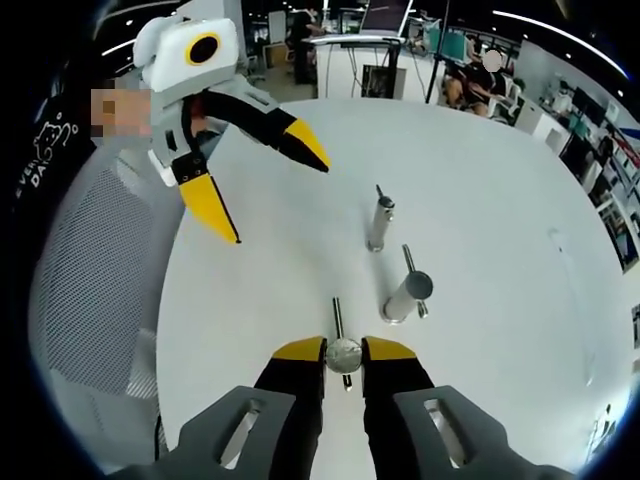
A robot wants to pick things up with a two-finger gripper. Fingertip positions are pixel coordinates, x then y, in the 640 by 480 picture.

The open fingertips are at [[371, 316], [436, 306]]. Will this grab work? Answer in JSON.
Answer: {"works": true}

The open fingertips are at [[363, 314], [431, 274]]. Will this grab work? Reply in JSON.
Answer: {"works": true}

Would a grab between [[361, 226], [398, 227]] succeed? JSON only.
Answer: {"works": true}

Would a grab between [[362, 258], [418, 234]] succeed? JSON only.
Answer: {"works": false, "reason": "slips"}

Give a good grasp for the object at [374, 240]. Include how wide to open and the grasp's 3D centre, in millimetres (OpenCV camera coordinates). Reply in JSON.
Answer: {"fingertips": [[362, 232], [395, 221]], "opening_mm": 33, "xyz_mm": [40, -15, 179]}

